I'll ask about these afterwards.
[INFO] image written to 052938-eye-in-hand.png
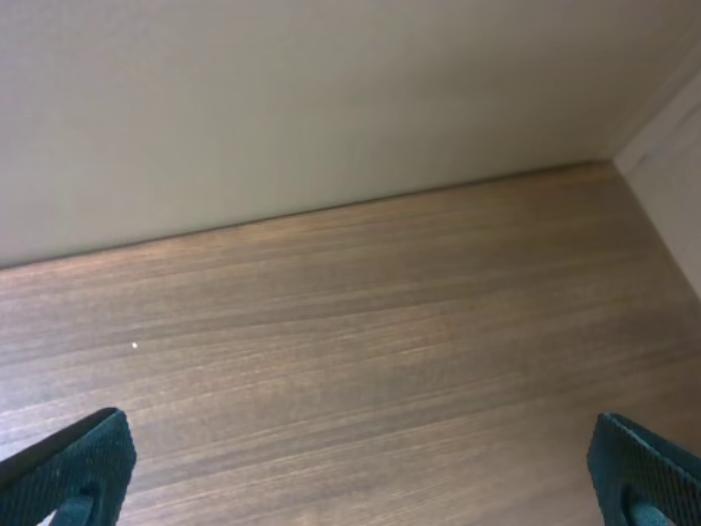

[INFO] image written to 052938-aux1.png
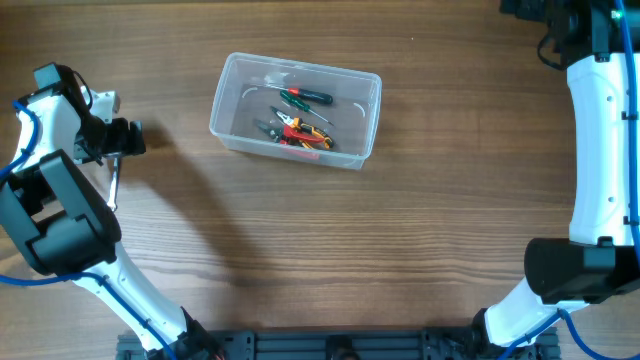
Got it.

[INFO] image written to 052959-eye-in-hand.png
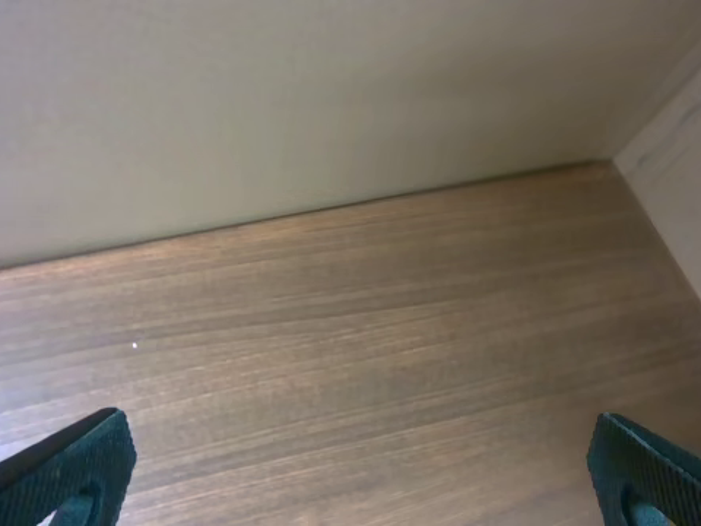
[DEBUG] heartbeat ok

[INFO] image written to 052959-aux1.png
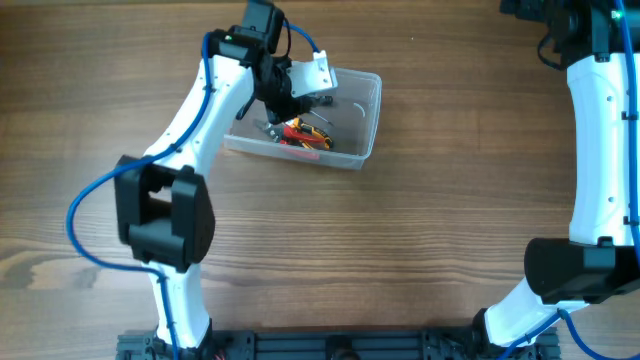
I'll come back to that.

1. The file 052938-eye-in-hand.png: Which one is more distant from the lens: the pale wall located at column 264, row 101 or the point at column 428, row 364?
The point at column 428, row 364
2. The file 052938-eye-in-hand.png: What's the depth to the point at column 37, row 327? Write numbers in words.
Forty-four centimetres
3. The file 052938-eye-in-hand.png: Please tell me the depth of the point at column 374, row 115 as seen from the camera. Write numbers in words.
Forty-two centimetres
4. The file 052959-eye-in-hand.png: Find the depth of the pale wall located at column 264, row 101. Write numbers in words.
Thirty-seven centimetres
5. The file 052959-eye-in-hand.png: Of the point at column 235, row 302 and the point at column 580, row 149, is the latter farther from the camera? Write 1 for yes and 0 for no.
1
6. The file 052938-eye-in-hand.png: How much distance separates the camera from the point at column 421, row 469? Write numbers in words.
Forty-three centimetres
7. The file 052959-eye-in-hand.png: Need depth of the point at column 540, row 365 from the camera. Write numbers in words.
Forty-eight centimetres
